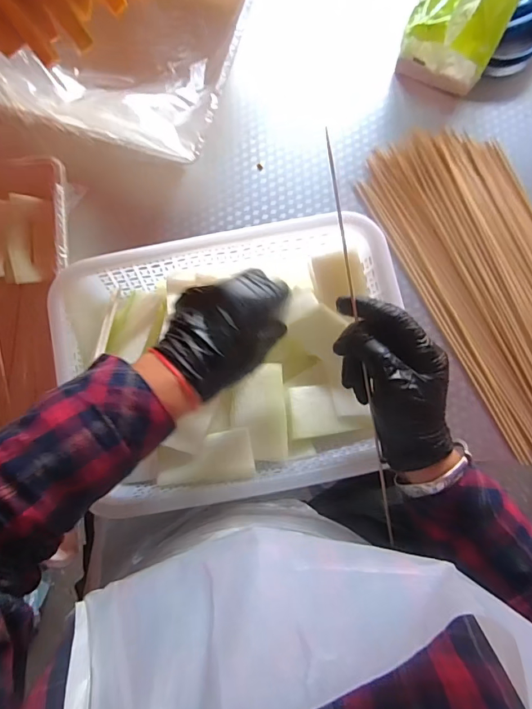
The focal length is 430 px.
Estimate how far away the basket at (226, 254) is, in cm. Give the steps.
Endpoints: (54, 367), (403, 304)
Physical size ≈ 34.7 cm
Size in the image = √((403 - 54)² + (367 - 304)²) = 355 px
Distance = focal length × physical size / size in the image = 430 × 34.7 / 355 = 42.0 cm
